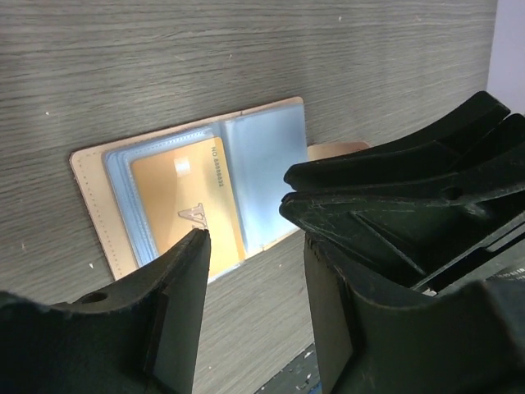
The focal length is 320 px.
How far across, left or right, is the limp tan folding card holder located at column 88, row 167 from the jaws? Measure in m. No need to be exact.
left by 0.08 meters

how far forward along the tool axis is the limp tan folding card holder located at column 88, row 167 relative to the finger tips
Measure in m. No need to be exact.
0.03 meters

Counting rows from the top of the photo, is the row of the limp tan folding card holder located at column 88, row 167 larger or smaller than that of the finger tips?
smaller

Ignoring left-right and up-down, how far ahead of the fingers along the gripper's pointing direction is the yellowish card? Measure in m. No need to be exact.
0.04 meters

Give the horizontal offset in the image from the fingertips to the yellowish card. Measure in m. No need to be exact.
left by 0.04 meters

